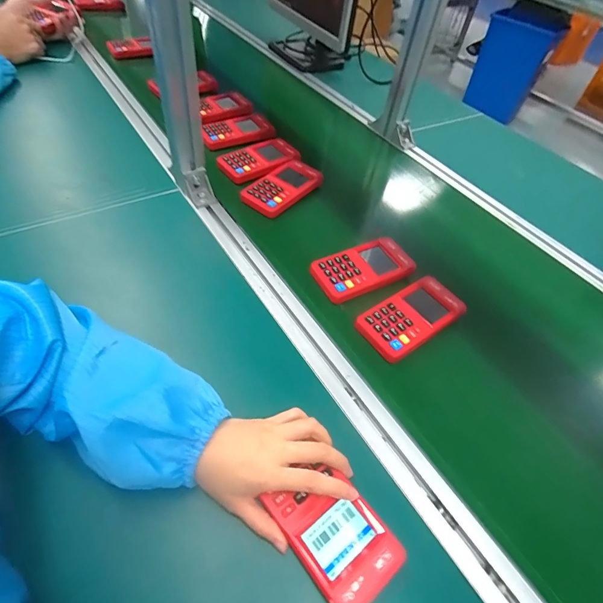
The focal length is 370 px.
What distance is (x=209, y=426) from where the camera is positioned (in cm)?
32.4

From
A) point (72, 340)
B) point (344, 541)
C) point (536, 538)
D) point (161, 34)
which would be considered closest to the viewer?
point (344, 541)

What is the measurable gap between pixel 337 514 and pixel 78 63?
1036mm

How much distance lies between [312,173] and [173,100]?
9.26 inches

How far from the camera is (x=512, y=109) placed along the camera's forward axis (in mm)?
2245

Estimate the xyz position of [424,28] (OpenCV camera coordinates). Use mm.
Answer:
(202, -447, 608)

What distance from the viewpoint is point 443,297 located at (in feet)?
1.586

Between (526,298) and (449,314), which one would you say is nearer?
(449,314)

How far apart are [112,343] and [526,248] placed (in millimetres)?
610

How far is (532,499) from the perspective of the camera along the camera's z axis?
1.823ft

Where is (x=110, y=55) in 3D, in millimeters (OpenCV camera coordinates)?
(-449, -578, 872)

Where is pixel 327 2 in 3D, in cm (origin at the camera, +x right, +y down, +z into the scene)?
(5.8, -67.7, 84.1)

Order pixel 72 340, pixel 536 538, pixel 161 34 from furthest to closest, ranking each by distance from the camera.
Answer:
pixel 536 538, pixel 161 34, pixel 72 340

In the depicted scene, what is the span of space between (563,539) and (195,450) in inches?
21.32

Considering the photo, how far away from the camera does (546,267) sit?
1.919 ft

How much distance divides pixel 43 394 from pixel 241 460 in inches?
7.17

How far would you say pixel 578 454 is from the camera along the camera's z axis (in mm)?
548

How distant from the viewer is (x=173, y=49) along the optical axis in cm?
46.1

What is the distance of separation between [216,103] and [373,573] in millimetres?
803

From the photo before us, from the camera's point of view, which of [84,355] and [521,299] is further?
[521,299]

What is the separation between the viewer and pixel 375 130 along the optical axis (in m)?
0.773

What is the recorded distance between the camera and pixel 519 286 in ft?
2.005

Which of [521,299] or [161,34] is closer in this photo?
[161,34]
